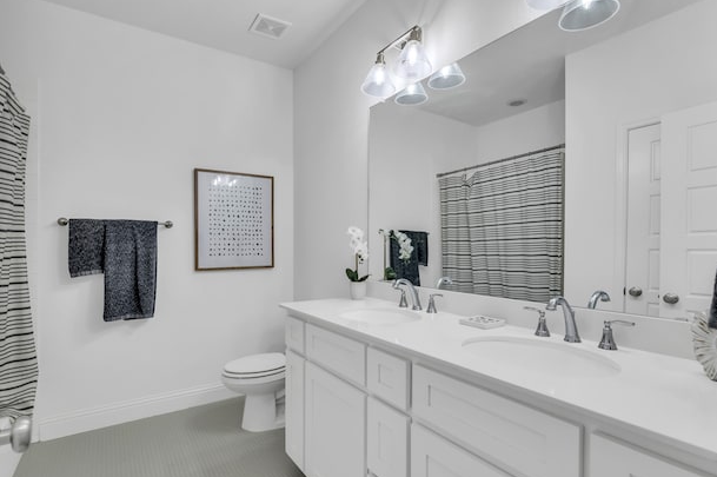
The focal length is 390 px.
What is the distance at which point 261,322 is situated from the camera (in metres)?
3.10

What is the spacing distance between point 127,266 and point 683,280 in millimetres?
2794

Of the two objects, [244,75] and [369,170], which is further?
[244,75]

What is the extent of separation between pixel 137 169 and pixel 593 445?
2811mm

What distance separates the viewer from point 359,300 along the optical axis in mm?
2244

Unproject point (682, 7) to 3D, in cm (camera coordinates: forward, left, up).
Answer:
(109, -90, 64)

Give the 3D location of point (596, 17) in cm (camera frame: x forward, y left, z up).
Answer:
(127, -77, 72)

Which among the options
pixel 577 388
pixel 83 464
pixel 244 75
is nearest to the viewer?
pixel 577 388

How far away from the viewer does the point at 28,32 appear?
2283mm

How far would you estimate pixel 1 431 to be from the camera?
1.84ft

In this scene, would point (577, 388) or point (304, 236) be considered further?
point (304, 236)

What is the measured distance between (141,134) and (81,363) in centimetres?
150

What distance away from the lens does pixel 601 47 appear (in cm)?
127

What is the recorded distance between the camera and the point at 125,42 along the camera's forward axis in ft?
8.46

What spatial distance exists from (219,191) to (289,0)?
136 cm

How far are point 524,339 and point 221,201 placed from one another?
2311mm

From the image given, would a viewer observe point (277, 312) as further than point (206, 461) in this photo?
Yes

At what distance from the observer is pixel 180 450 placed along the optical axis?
222 centimetres

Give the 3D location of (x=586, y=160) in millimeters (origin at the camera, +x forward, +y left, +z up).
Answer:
(1322, -768, 262)

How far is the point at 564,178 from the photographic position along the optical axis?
4.58 feet

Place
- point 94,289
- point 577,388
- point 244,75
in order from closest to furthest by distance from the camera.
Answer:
point 577,388 < point 94,289 < point 244,75

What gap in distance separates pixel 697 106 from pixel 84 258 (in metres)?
2.97

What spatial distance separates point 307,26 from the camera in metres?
2.62
